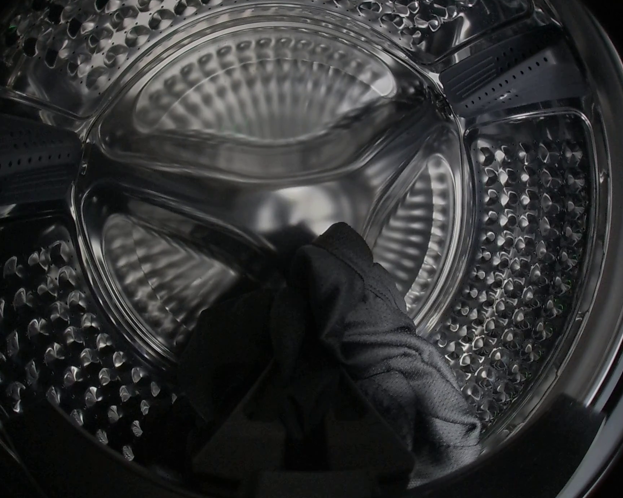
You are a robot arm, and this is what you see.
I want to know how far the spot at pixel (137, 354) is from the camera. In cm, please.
About 13.8 centimeters from the camera.
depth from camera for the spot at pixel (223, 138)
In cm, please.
The depth is 14.1 centimeters.
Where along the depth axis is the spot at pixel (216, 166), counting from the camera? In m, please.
That's 0.140 meters.
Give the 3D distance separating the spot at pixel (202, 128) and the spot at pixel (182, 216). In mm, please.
82 millimeters or so.
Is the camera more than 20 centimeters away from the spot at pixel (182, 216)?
No
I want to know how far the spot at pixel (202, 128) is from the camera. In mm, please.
It's about 136 millimeters away.
